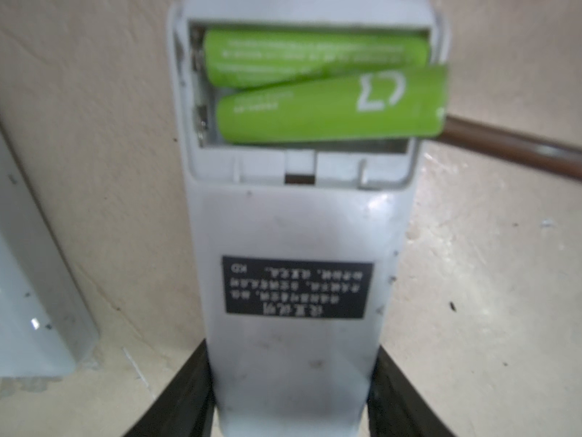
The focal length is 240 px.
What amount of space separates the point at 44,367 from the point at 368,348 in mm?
106

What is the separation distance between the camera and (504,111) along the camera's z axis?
0.203 feet

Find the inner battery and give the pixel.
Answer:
[312, 53]

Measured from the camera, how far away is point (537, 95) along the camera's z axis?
60 mm

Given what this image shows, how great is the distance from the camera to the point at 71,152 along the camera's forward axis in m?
0.068

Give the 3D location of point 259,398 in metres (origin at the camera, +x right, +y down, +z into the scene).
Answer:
(-0.010, 0.054, 0.080)

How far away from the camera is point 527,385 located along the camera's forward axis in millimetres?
103

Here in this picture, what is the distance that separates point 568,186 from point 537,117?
23 mm

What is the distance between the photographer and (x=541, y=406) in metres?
0.108

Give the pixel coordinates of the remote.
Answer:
[298,234]

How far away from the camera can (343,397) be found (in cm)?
8.0

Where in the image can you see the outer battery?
[330,107]

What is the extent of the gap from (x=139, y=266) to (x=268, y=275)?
52mm

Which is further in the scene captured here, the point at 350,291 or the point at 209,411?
the point at 209,411

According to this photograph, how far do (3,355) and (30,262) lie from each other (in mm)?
35

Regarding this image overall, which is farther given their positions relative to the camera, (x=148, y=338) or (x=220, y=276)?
(x=148, y=338)

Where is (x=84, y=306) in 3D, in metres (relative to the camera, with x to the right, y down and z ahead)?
(-0.076, 0.030, 0.090)

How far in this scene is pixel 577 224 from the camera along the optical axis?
7.4 cm

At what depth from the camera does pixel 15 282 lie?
68 millimetres

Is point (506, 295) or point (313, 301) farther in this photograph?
point (506, 295)
